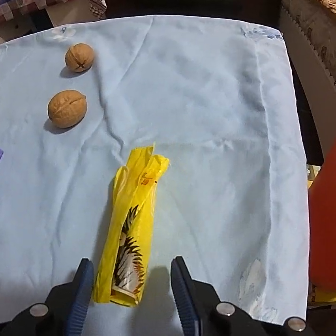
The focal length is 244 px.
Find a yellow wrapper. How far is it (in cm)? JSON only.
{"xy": [133, 228], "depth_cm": 13.1}
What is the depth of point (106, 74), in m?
0.237
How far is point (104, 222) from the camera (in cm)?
16.0
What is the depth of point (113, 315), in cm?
13.0
